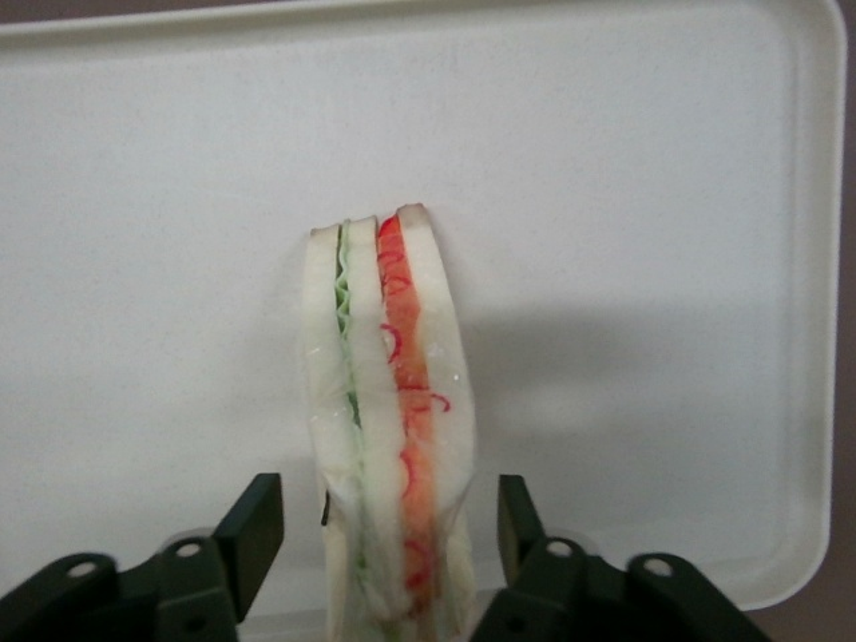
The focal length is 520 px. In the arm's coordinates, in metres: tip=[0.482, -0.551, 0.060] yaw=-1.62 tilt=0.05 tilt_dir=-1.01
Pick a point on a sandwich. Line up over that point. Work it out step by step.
Sandwich: pixel (387, 428)
Spot straight below the gripper: (393, 494)
Gap right in the image: about 0.000 m
Gap up in the image: about 0.027 m
Image right, in the arm's axes = (cos(yaw), sin(yaw)) = (cos(-1.62), sin(-1.62)) = (-0.049, -0.999)
Image up, in the arm's axes = (-sin(yaw), cos(yaw)) = (0.999, -0.049)
Move = gap right * image right + gap up * image up = 0.000 * (-0.049, -0.999) + 0.027 * (0.999, -0.049) = (0.027, -0.001) m
Goal = tip + move = (0.482, -0.551) + (0.027, -0.001) = (0.509, -0.552) m
Distance to move = sqrt(0.027^2 + (-0.001)^2) = 0.027 m
Lined up before moving (within 0.02 m)? 0.027 >= 0.02, so no
